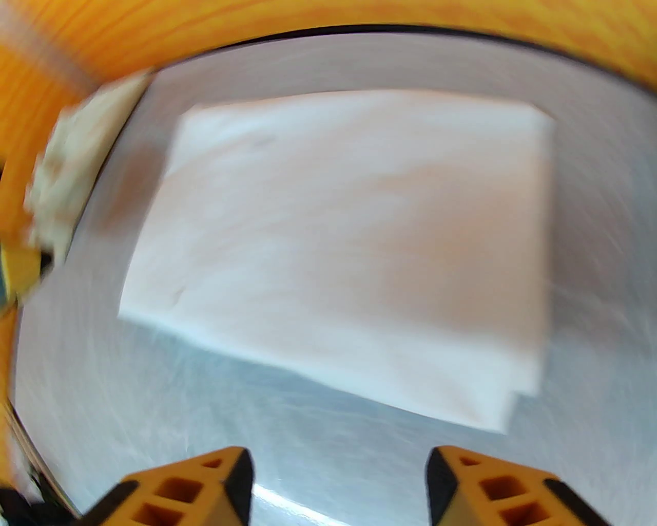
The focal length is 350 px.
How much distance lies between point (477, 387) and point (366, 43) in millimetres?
340

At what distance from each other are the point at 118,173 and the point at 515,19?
1.685 ft

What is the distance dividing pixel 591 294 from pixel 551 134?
0.133 metres

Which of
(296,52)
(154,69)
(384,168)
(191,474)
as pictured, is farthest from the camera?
(154,69)

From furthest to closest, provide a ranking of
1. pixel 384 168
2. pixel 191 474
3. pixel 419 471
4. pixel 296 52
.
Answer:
pixel 296 52
pixel 384 168
pixel 419 471
pixel 191 474

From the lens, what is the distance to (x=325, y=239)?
0.762ft

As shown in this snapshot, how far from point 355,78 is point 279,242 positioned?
0.604ft

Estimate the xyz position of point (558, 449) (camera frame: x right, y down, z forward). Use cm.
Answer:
(15.0, 11.1, 16.6)

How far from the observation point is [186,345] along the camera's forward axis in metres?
0.270

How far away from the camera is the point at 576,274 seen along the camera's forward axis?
191 millimetres

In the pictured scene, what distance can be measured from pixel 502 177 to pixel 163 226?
287mm

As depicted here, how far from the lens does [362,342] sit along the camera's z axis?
0.671 ft

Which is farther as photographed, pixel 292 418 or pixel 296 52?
pixel 296 52

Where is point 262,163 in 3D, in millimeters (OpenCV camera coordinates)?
(-57, -98, 272)

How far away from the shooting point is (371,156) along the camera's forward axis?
0.241 metres

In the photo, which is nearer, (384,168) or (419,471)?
(419,471)

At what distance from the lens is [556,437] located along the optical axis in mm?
169

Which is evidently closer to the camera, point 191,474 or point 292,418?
point 191,474

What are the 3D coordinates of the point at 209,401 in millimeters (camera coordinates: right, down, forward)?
(-97, 97, 251)

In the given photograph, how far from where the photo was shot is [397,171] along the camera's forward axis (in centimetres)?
23.1

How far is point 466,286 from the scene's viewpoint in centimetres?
19.3

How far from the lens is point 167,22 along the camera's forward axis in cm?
33.9

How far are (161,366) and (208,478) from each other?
24.1 centimetres
